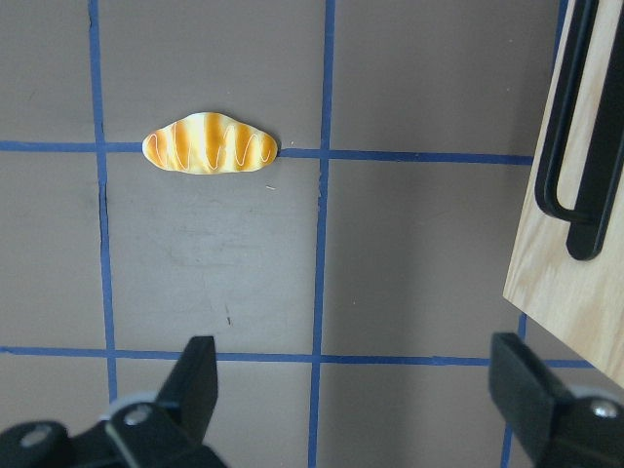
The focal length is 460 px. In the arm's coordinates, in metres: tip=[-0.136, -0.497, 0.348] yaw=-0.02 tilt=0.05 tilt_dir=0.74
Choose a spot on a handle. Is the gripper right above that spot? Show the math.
Handle: pixel (607, 146)
Where the gripper would land: (326, 214)
Gap right in the image ~ 0.167 m
Gap up in the image ~ 0.066 m
Image right, in the arm's axes = (cos(yaw), sin(yaw)) = (cos(-0.02), sin(-0.02)) = (1.000, -0.020)
Image up, in the arm's axes = (-sin(yaw), cos(yaw)) = (0.020, 1.000)
Move = gap right * image right + gap up * image up = 0.167 * (1.000, -0.020) + 0.066 * (0.020, 1.000) = (0.168, 0.063) m
Target = tip + move = (-0.136, -0.497) + (0.168, 0.063) = (0.032, -0.434) m
Length of the move = sqrt(0.168**2 + 0.063**2) = 0.179 m
Lined up (within 0.02 m)? 0.179 >= 0.02, so no
